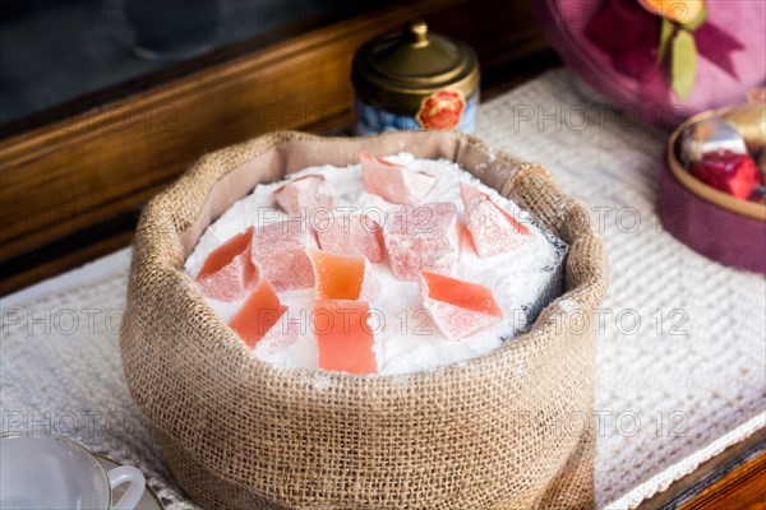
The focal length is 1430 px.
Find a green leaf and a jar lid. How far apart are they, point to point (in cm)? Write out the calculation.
Green leaf: at (683, 64), depth ~ 89.3 cm
Jar lid: at (413, 68), depth ~ 85.6 cm
Difference across the image ~ 17.0 cm
Depth difference = 89.3 - 85.6 = 3.7 cm
Straight-line distance = sqrt(difference across the image**2 + depth difference**2) = sqrt(17.0**2 + 3.7**2) = 17.4 cm
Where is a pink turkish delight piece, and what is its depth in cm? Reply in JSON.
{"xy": [458, 305], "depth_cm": 66.4}
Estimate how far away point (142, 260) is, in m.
0.68
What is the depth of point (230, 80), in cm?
92.9
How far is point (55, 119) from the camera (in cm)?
88.3
